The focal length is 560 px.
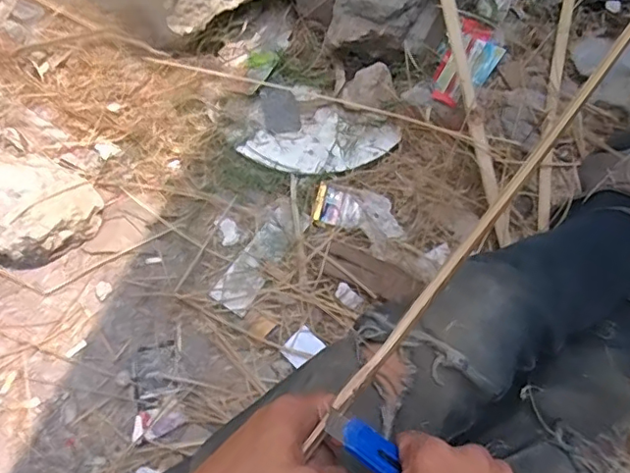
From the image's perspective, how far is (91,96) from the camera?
1000 millimetres

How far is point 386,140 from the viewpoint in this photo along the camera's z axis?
927 mm

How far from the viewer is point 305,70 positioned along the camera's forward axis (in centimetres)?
97.2

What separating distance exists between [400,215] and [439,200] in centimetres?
6.8

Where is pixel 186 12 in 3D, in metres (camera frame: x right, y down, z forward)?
(-0.206, -0.361, 0.909)

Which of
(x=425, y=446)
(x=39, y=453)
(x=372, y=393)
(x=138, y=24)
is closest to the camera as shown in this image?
(x=425, y=446)

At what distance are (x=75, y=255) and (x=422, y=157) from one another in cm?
58.0

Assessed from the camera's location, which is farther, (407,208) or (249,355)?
(407,208)

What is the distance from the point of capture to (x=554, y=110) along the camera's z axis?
0.918 metres

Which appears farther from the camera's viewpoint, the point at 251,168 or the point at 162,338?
the point at 251,168

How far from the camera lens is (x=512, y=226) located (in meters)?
0.848

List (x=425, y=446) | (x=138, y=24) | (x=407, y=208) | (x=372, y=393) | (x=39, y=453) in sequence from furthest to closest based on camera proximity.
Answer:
1. (x=138, y=24)
2. (x=407, y=208)
3. (x=39, y=453)
4. (x=372, y=393)
5. (x=425, y=446)

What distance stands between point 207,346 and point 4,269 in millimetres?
345

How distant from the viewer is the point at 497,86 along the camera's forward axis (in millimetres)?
968

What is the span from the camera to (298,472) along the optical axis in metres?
0.329

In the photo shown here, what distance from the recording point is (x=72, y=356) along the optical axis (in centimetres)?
82.5

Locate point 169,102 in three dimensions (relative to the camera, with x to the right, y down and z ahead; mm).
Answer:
(-252, -231, 974)

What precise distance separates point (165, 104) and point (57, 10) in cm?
30.0

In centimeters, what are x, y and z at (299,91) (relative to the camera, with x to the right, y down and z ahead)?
(-2.6, -25.0, 96.8)

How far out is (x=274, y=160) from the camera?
933 millimetres

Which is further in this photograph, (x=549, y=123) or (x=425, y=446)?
(x=549, y=123)

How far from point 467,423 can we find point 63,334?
618 mm

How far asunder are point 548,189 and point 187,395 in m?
0.633
